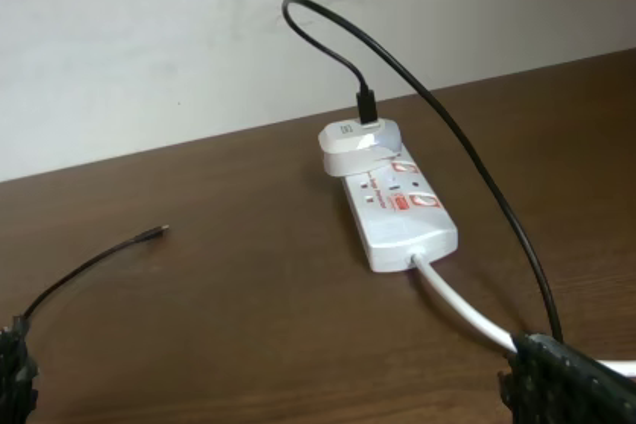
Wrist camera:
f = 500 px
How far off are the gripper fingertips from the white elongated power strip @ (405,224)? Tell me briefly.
Around 0.28 m to the white elongated power strip @ (405,224).
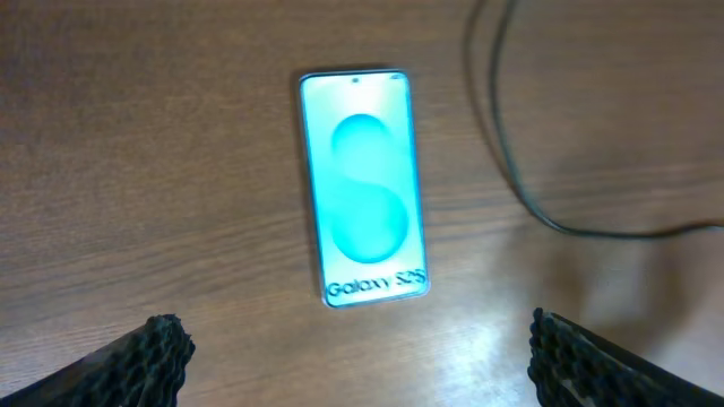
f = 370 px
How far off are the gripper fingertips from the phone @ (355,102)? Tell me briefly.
Around 0.16 m to the phone.
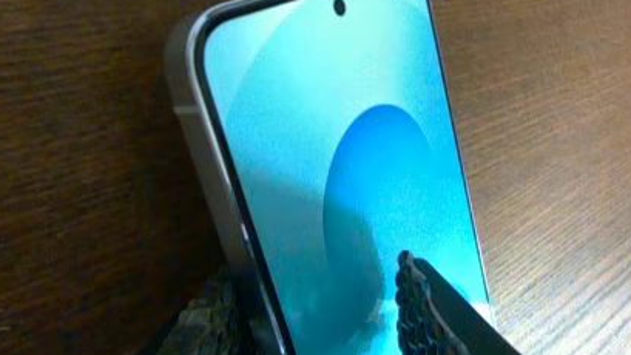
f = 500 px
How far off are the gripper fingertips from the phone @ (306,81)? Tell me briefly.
Around 0.04 m to the phone.
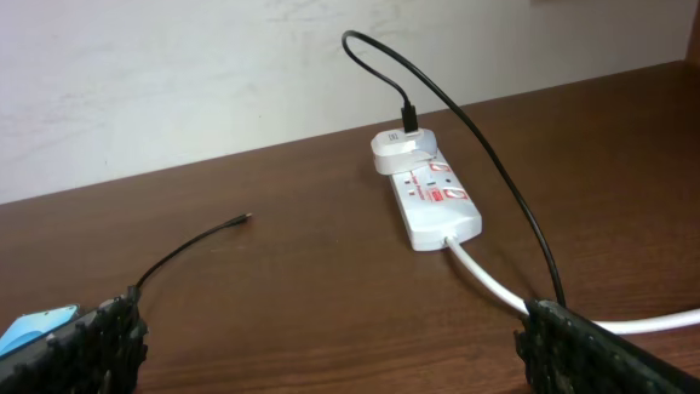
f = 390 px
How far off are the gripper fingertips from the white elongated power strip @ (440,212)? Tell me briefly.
Around 0.28 m to the white elongated power strip @ (440,212).
